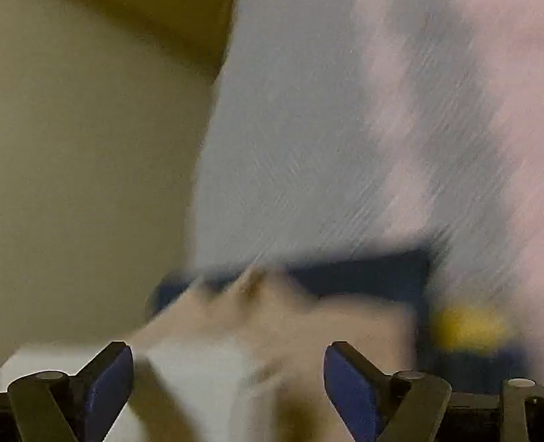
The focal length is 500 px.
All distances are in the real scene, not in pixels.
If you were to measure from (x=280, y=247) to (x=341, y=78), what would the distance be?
0.538 ft

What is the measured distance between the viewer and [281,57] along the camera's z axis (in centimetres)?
53.4

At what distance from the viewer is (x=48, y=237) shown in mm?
1155

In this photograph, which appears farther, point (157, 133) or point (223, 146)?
point (157, 133)

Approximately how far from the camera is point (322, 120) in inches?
17.76

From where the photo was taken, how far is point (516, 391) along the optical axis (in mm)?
82

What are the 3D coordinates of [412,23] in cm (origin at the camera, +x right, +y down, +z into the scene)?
(12.2, -16.6, 39.3)

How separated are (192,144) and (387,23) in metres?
1.12

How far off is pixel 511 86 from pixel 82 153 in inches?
44.90

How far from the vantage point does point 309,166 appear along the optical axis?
44.8 cm

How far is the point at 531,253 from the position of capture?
26.9cm

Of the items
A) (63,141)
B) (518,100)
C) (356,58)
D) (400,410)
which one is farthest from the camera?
(63,141)

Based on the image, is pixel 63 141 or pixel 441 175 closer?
pixel 441 175

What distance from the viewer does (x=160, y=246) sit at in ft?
4.54

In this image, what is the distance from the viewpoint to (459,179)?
0.32 metres

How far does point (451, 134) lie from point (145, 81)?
1.21 metres

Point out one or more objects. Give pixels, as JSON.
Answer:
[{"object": "white garment", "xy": [199, 411]}, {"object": "tan garment", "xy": [333, 336]}]

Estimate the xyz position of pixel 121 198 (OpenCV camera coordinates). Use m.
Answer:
(-0.404, -0.062, 1.306)
